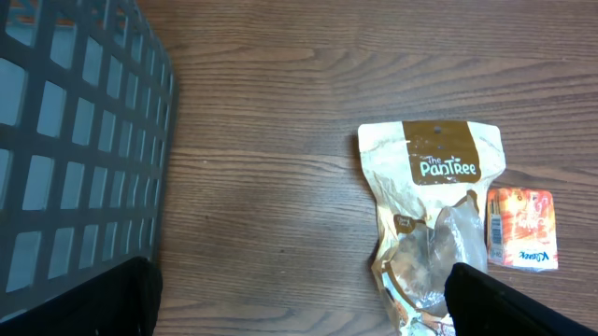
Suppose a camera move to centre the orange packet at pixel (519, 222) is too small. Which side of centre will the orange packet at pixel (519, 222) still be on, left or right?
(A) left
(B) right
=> B
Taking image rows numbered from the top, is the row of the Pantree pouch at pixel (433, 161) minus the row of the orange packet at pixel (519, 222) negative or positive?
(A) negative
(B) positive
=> A
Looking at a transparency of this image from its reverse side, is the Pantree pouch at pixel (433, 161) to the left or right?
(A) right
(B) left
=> B
